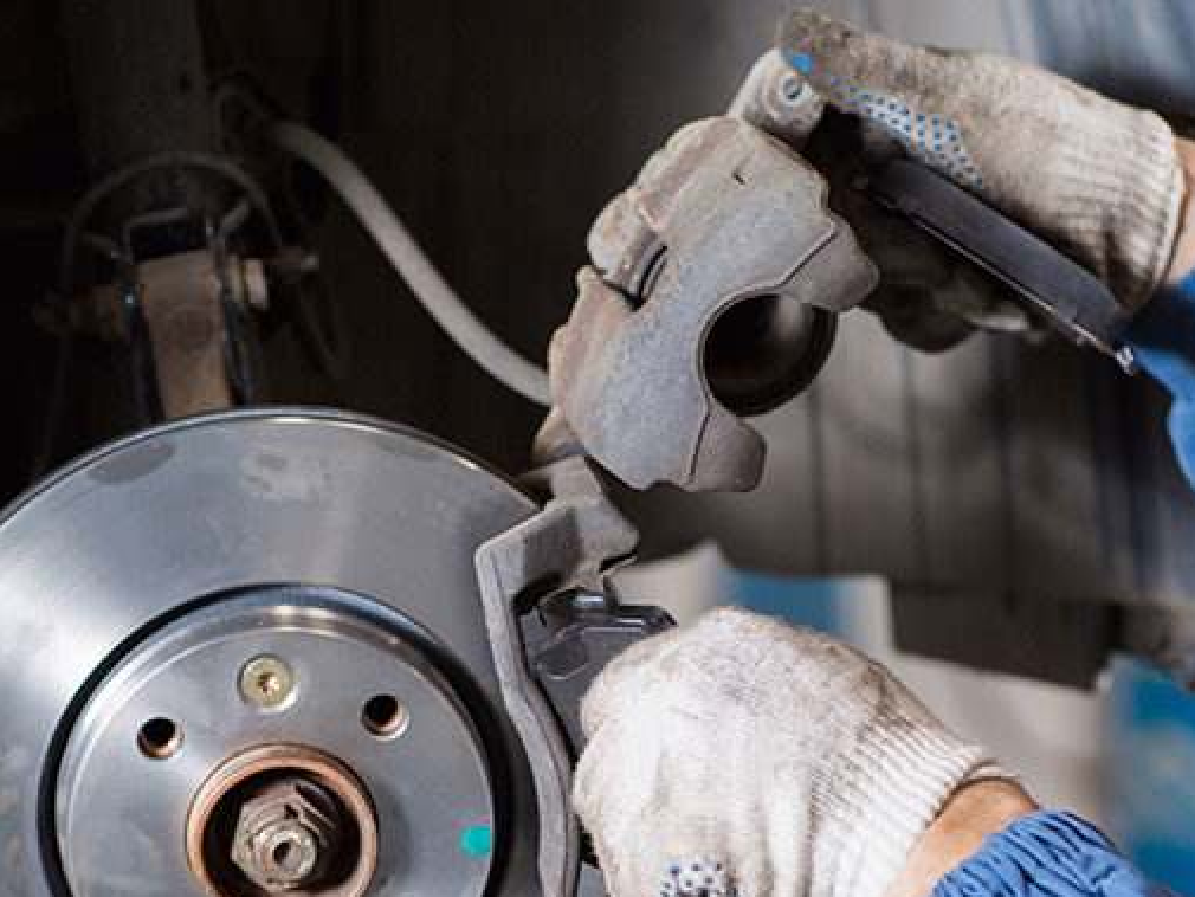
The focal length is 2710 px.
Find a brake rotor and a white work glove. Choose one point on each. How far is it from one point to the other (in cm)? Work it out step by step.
Brake rotor: at (228, 810), depth ≈ 98.8 cm
White work glove: at (758, 789), depth ≈ 99.9 cm
Gap across the image ≈ 19.4 cm
Depth gap = 99.9 - 98.8 = 1.1 cm
Distance = sqrt(gap across the image^2 + depth gap^2) = sqrt(19.4^2 + 1.1^2) = 19.4 cm
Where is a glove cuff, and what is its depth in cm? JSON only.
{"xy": [886, 820], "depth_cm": 99.7}
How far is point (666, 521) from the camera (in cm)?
149.0
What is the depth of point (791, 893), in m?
1.007
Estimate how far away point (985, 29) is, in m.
1.261
